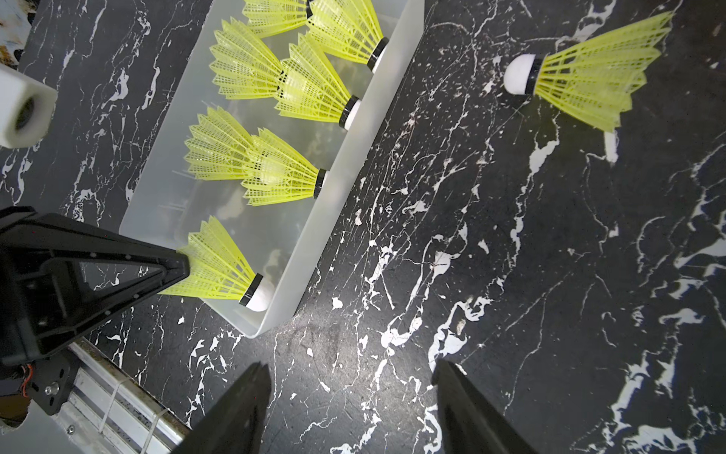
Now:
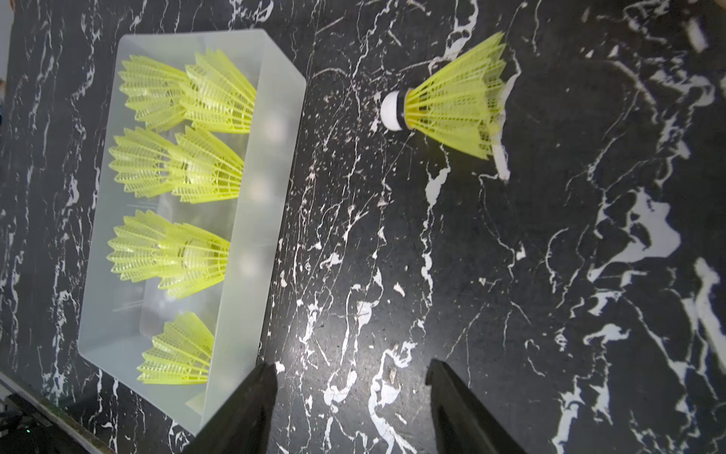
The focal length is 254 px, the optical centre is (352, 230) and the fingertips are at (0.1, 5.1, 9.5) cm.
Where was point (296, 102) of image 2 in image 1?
[412, 47]
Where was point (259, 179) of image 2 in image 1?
[368, 112]
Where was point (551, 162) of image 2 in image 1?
[659, 154]
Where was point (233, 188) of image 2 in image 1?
[333, 115]
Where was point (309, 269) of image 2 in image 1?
[390, 212]
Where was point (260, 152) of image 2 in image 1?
[379, 85]
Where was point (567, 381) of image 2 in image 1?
[637, 354]
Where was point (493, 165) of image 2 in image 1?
[603, 147]
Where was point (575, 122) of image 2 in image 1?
[689, 123]
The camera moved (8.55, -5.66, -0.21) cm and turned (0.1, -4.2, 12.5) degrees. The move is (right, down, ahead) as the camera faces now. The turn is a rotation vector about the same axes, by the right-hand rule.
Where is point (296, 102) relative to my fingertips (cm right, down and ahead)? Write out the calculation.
In image 1: (412, 47)
Lens distortion: small
With the camera's turn undone = (412, 47) rotated by (-0.1, 4.2, -12.5) degrees = (390, 34)
Shift in x = 390 − 296 = 94 px
Pixels from centre = 390 − 352 = 38 px
Depth = (focal length × move right − pixels from centre × move ahead) / shift = (254 × 8.55 − 38 × (-0.21)) / 94 = (2171.7 − (-7.98)) / 94 = 2179.68 / 94 = 23.2 cm
Right of the camera ≈ -5.1 cm
Down from the camera ≈ -10.9 cm
From the fingertips = (right, down, depth) − fingertips = (-5.1, -10.9, 23.2) − (0.1, 5.1, 9.5) = (-5.2, -16.0, 13.7) cm
Is that point where the fingertips would close? no
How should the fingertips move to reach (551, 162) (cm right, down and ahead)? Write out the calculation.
In image 1: (659, 154)
Lens distortion: small
With the camera's turn undone = (659, 154) rotated by (-0.1, 4.2, -12.5) degrees = (682, 74)
Shift in x = 682 − 551 = 131 px
Pixels from centre = 682 − 352 = 330 px
Depth = (focal length × move right − pixels from centre × move ahead) / shift = (254 × 8.55 − 330 × (-0.21)) / 131 = (2171.7 − (-69.3)) / 131 = 2241 / 131 = 17.1 cm
Right of the camera ≈ 13.4 cm
Down from the camera ≈ -4.3 cm
From the fingertips = (right, down, depth) − fingertips = (13.4, -4.3, 17.1) − (0.1, 5.1, 9.5) = (13.3, -9.4, 7.6) cm
Is that point where the fingertips would close? no
